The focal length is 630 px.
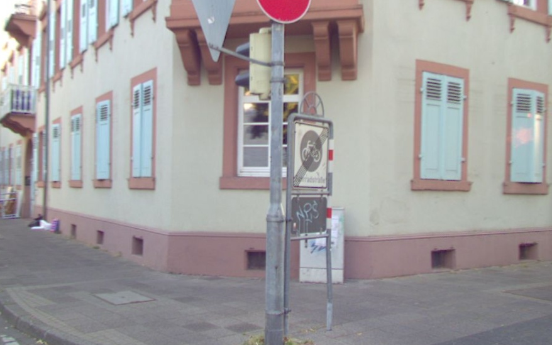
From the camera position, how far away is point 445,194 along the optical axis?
10.2 metres

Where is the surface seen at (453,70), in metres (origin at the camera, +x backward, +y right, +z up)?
(-10.31, 2.77, 1.56)

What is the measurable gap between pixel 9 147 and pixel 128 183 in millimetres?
18352

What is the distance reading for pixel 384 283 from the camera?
8850mm

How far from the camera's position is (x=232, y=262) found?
30.6 feet

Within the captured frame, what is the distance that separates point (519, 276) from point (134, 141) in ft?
21.9

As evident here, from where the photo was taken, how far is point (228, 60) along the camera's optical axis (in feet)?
31.0

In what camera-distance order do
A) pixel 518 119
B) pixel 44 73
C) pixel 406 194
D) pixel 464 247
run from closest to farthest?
pixel 406 194
pixel 464 247
pixel 518 119
pixel 44 73

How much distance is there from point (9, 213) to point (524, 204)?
2050 cm

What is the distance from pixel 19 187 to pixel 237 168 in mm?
17417

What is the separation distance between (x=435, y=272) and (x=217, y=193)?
3.53 meters

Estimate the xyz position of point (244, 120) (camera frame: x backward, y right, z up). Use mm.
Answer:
(-9631, -497, 764)

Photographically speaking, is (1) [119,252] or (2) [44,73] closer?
(1) [119,252]

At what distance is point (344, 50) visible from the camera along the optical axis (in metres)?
8.74

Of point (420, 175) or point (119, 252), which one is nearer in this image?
point (420, 175)

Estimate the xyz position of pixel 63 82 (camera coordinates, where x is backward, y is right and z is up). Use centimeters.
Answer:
(-1695, -594, 244)

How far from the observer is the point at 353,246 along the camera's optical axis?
356 inches

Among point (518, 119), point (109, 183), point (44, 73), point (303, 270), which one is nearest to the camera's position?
point (303, 270)

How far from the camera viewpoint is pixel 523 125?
11.5 m

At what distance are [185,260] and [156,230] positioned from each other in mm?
919

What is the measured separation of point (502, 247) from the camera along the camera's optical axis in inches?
438

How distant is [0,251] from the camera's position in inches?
502
